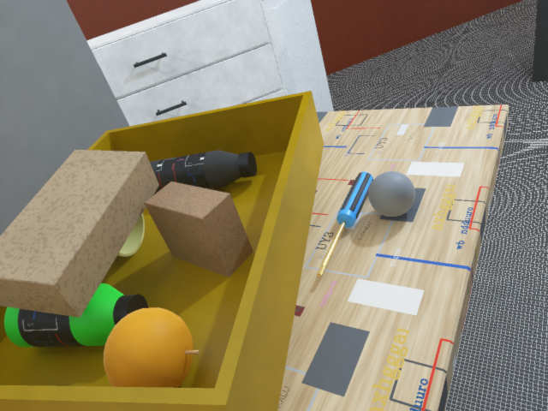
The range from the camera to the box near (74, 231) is 0.349m.
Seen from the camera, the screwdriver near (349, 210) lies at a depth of 0.416m.
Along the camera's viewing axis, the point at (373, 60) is 2.976m out.
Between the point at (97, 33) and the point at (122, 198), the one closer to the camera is the point at (122, 198).
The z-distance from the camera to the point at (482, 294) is 1.234m.
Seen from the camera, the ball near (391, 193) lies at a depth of 0.390m.
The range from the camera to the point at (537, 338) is 1.088m.
